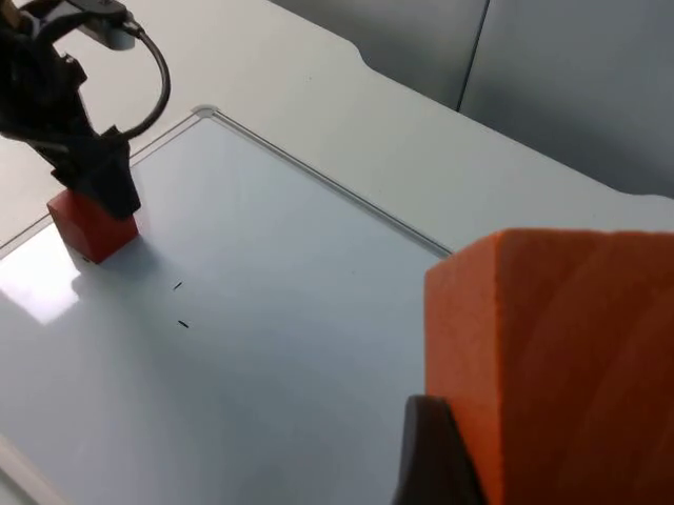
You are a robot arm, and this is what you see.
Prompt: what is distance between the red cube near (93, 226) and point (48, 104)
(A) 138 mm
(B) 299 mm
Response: A

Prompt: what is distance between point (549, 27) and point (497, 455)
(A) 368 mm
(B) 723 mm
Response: B

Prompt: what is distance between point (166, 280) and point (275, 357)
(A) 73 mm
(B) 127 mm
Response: B

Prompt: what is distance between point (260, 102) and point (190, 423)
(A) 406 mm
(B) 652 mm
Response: A

